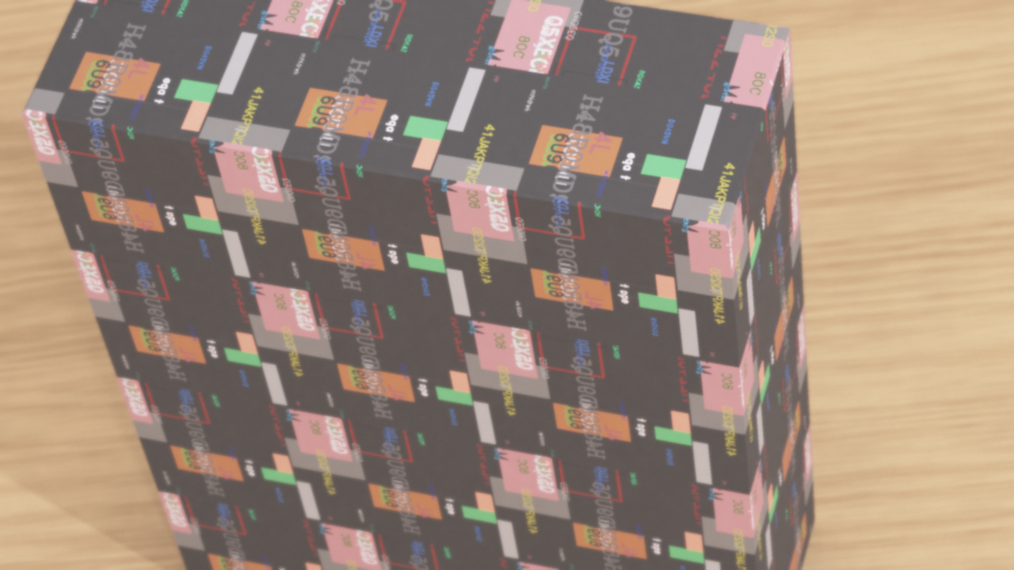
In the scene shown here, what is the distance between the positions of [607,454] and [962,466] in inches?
5.87

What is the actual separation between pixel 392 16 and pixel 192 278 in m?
0.08

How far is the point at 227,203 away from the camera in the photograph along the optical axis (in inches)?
27.52

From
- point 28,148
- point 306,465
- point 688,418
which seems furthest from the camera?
point 28,148

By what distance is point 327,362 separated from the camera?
2.435ft

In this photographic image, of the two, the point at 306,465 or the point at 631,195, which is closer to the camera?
the point at 631,195

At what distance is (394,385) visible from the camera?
74.2cm

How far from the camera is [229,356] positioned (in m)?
0.75

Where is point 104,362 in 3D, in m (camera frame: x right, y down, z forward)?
(-0.113, 0.022, 0.902)

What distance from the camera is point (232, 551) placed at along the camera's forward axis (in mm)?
833

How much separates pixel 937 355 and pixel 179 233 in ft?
0.82

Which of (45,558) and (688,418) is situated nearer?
(688,418)

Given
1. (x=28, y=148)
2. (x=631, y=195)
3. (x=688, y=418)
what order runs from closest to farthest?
(x=631, y=195) < (x=688, y=418) < (x=28, y=148)

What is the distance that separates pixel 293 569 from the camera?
0.83m

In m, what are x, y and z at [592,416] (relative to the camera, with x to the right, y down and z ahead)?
(0.019, 0.030, 0.728)

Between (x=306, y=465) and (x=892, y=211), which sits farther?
(x=892, y=211)

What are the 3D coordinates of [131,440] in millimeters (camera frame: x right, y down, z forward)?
(-104, 43, 885)

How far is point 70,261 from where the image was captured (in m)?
0.92

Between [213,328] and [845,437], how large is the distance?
201mm

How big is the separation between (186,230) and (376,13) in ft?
0.21

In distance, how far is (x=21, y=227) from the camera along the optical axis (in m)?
0.93

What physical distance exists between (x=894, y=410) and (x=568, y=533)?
0.13 m

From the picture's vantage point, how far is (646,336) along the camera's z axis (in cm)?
69.5
